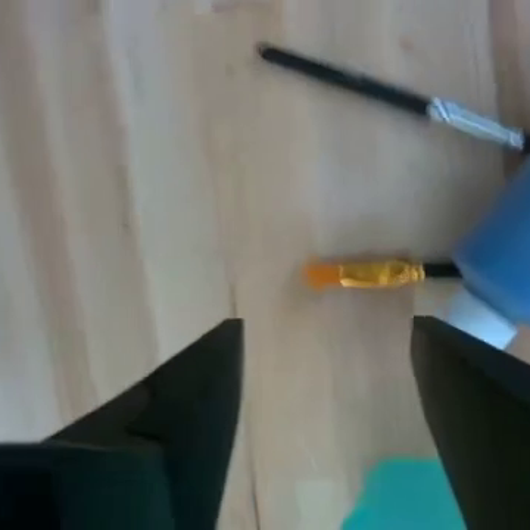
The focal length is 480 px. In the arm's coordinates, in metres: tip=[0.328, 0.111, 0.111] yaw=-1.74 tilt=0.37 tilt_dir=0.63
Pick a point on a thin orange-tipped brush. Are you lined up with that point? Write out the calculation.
Thin orange-tipped brush: at (368, 276)
Spot straight below the gripper: (382, 278)
Gap right in the picture: about -0.006 m
Gap up in the picture: about 0.001 m
Picture right, in the arm's axes = (cos(yaw), sin(yaw)) = (cos(-1.74), sin(-1.74)) = (-0.168, -0.986)
Picture up, in the arm's axes = (-sin(yaw), cos(yaw)) = (0.986, -0.168)
Move = gap right * picture right + gap up * picture up = -0.006 * (-0.168, -0.986) + 0.001 * (0.986, -0.168) = (0.002, 0.006) m
Goal = tip + move = (0.328, 0.111) + (0.002, 0.006) = (0.330, 0.117) m
Distance to move = sqrt(0.002^2 + 0.006^2) = 0.006 m
Lined up (within 0.02 m)? 0.006 < 0.02, so yes
